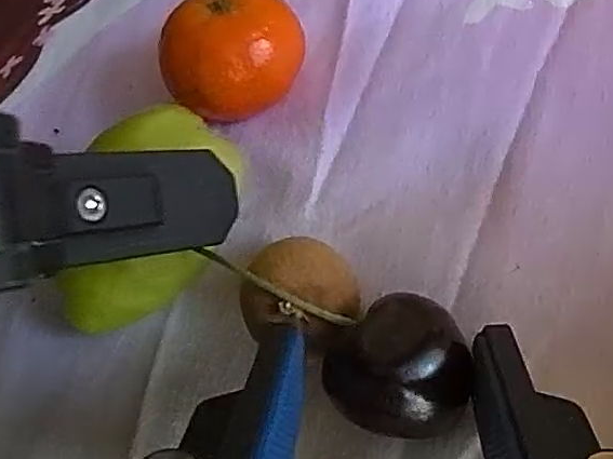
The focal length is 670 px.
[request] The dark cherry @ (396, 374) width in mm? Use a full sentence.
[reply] To grasp the dark cherry @ (396, 374), the gripper must open about 26 millimeters.
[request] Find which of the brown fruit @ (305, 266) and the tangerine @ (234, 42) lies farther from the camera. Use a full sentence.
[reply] Looking at the brown fruit @ (305, 266) and the tangerine @ (234, 42), the one further back is the tangerine.
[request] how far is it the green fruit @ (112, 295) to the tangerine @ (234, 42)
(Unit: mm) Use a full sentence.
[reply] The segment joining the green fruit @ (112, 295) and the tangerine @ (234, 42) has a length of 65 millimeters.
